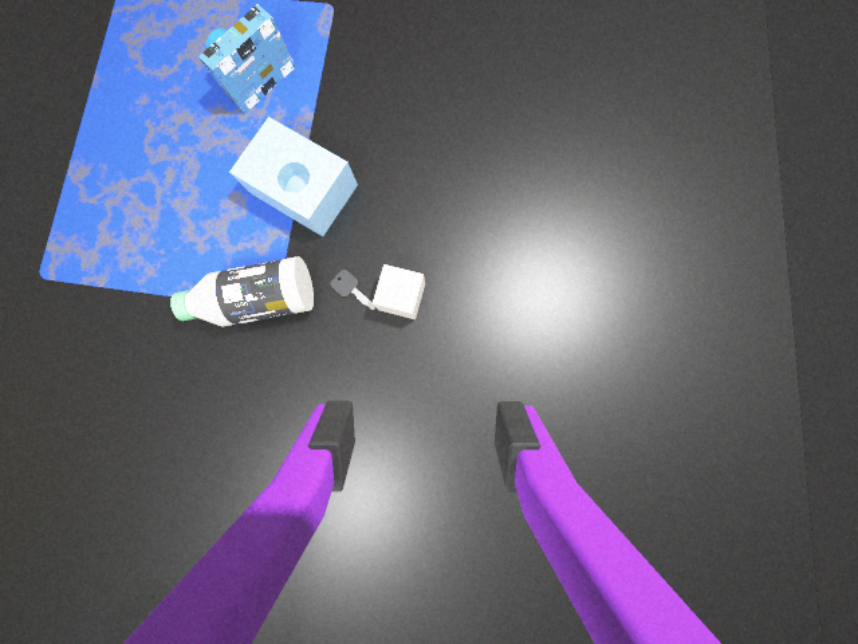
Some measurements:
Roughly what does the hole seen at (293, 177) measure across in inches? roughly 1.3 inches
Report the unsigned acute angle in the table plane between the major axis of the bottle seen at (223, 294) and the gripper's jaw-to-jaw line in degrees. roughly 10 degrees
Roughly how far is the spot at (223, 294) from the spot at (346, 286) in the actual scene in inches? roughly 4.8 inches
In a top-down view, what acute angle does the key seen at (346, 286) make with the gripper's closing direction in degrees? roughly 41 degrees
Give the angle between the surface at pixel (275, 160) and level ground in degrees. roughly 1 degree
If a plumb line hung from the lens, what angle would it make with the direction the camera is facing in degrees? roughly 9 degrees
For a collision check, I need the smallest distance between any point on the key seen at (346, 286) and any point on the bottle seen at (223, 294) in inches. roughly 0.8 inches
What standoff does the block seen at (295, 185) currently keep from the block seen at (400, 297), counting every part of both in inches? roughly 3.4 inches
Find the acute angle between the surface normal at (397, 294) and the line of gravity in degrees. roughly 0 degrees
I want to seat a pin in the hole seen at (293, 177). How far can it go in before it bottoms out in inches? roughly 0.9 inches
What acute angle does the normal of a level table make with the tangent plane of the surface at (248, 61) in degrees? roughly 0 degrees
